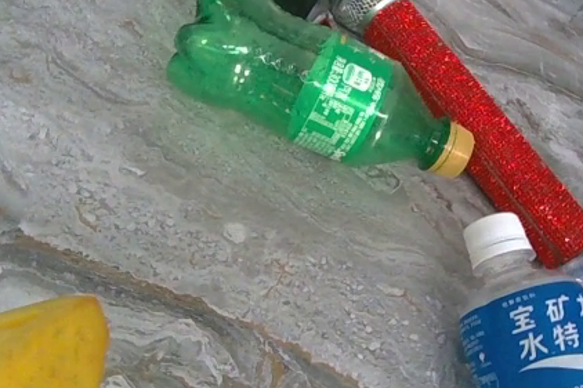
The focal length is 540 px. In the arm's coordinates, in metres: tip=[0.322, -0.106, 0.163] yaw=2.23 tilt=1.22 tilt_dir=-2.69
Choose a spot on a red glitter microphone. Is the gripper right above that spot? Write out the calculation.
Red glitter microphone: at (471, 120)
Spot straight below the gripper: below the picture
Gap right in the picture ≈ 0.122 m
Gap up in the picture ≈ 0.177 m
Picture right, in the arm's axes = (cos(yaw), sin(yaw)) = (cos(2.23), sin(2.23)) = (-0.612, 0.790)
Picture up, in the arm's axes = (-sin(yaw), cos(yaw)) = (-0.790, -0.612)
Move = gap right · picture right + gap up · picture up = 0.122 · (-0.612, 0.790) + 0.177 · (-0.790, -0.612) = (-0.214, -0.012) m
New position = tip + move = (0.322, -0.106) + (-0.214, -0.012) = (0.108, -0.118) m
Distance to move = √((-0.214)² + (-0.012)²) = 0.214 m
Lined up (within 0.02 m)? 0.214 ≥ 0.02, so no
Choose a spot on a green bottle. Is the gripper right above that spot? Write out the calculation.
Green bottle: at (319, 86)
Spot straight below the gripper: below the picture
Gap right in the picture ≈ 0.020 m
Gap up in the picture ≈ 0.145 m
Picture right, in the arm's axes = (cos(yaw), sin(yaw)) = (cos(2.23), sin(2.23)) = (-0.612, 0.790)
Picture up, in the arm's axes = (-sin(yaw), cos(yaw)) = (-0.790, -0.612)
Move = gap right · picture right + gap up · picture up = 0.020 · (-0.612, 0.790) + 0.145 · (-0.790, -0.612) = (-0.127, -0.073) m
New position = tip + move = (0.322, -0.106) + (-0.127, -0.073) = (0.195, -0.179) m
Distance to move = √((-0.127)² + (-0.073)²) = 0.146 m
Lined up (within 0.02 m)? 0.146 ≥ 0.02, so no
